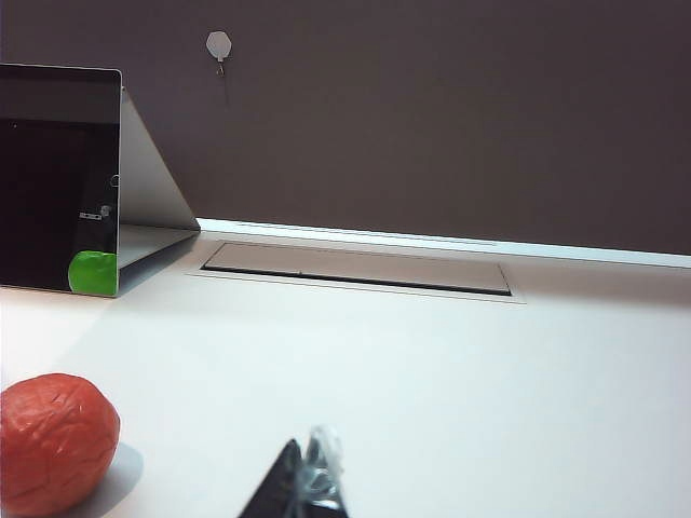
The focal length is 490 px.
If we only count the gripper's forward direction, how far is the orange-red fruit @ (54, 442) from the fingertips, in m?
0.103m

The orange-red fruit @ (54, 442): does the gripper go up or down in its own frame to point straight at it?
down

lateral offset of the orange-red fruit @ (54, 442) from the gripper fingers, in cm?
14.9cm to the left

